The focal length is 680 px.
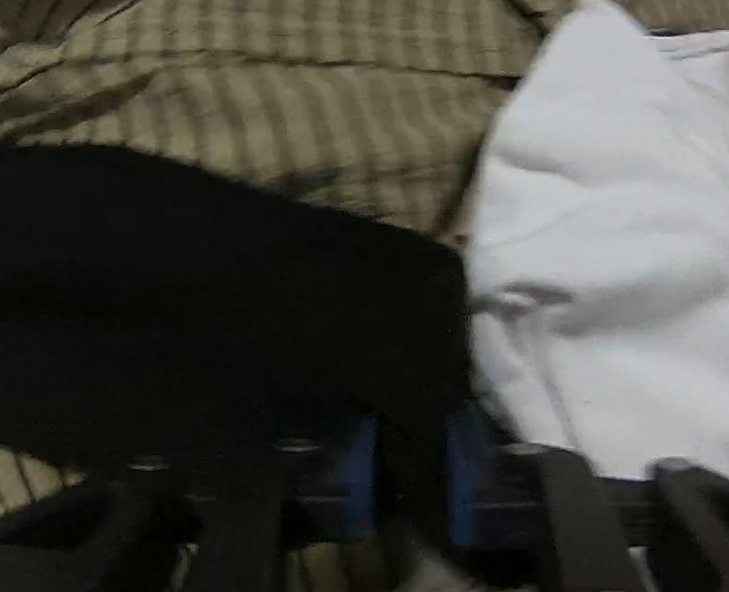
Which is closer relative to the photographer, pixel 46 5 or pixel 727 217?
pixel 727 217

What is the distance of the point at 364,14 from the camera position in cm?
21.6

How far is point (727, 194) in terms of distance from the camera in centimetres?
18.7

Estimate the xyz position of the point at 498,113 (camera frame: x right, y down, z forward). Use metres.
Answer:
(0.044, -0.060, 0.214)

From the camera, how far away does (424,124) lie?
0.21 metres

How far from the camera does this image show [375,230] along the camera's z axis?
185 millimetres

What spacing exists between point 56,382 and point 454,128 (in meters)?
0.14

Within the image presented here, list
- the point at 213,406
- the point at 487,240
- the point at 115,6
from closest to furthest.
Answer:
the point at 213,406, the point at 487,240, the point at 115,6

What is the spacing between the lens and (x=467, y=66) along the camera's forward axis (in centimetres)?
22.2

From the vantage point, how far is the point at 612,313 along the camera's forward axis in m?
0.17

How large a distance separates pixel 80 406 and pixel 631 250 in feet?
0.52

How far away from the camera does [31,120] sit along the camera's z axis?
0.676ft

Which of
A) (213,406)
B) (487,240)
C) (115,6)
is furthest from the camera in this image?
(115,6)

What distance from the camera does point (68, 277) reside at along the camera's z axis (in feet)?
0.60

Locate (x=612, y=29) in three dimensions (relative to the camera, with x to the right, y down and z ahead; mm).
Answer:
(91, -99, 227)

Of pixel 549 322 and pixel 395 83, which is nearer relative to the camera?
pixel 549 322

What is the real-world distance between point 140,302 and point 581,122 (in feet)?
0.47

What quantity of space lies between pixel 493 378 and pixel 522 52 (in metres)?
0.12

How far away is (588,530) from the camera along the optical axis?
73 mm

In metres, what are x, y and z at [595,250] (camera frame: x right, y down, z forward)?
(0.062, -0.012, 0.175)

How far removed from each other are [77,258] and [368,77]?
0.343 feet

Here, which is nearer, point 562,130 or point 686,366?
point 686,366

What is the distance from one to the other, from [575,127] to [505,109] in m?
0.03
